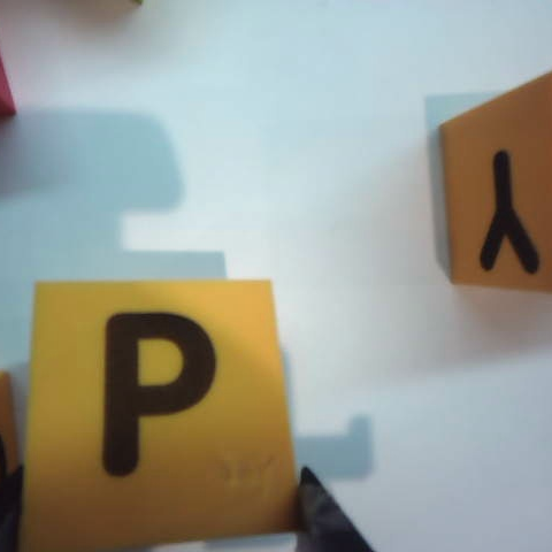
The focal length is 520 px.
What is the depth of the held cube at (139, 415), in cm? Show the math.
Actual size ≈ 4.7 cm
Endpoints: (28, 417), (286, 414)
Size in the image = √((286 - 28)² + (417 - 414)²) = 258 px
Distance = focal length × actual size / size in the image = 520 × 4.7 / 258 = 9.5 cm
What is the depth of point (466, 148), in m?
0.15
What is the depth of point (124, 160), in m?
0.15
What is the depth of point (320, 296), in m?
0.16
